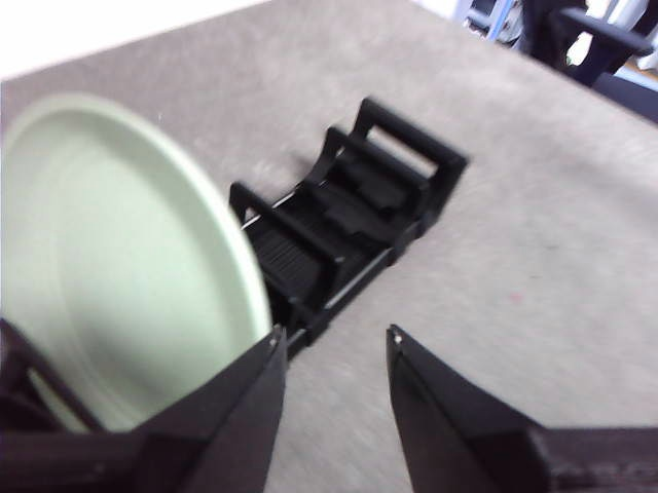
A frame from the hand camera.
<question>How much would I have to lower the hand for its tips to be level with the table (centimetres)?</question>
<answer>approximately 20.4 cm</answer>
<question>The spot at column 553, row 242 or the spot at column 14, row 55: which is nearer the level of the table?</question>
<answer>the spot at column 553, row 242</answer>
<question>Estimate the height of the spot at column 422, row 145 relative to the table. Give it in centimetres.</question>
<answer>approximately 7.4 cm</answer>
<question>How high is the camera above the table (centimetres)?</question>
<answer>approximately 32.1 cm</answer>
